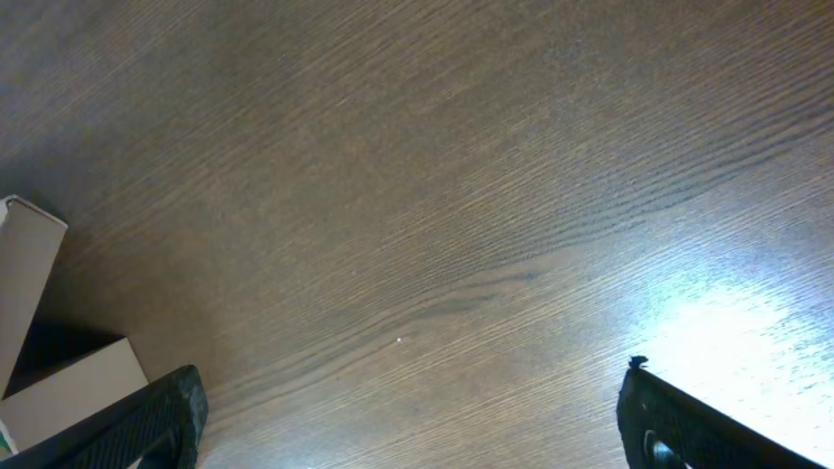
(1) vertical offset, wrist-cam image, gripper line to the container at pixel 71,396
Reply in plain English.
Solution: The gripper's vertical error to the container at pixel 71,396, expressed in its own frame, is 16.0 cm down.
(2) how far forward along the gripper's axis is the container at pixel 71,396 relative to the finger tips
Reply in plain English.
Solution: For the fingertips to be even with the container at pixel 71,396, the arm must advance 15.1 cm.
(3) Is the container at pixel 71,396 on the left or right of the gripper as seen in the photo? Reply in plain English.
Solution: With respect to the fingers, the container at pixel 71,396 is located on the left.
